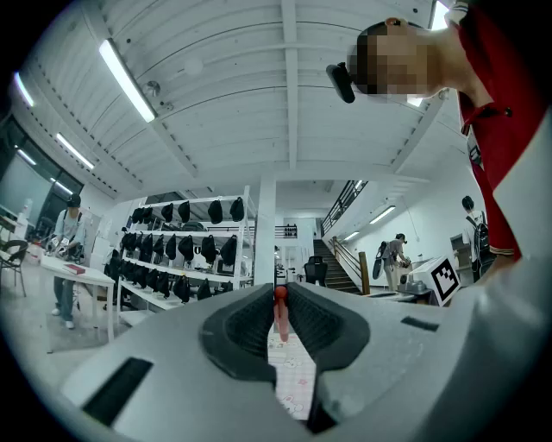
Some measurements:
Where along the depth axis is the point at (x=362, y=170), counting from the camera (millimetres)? 2121 mm
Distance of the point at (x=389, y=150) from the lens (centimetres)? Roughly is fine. 176 cm
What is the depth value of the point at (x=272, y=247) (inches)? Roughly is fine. 67 in
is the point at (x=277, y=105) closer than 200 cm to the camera Yes
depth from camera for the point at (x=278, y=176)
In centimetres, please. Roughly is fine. 220 cm
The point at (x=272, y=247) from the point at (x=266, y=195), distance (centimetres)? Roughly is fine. 80 cm
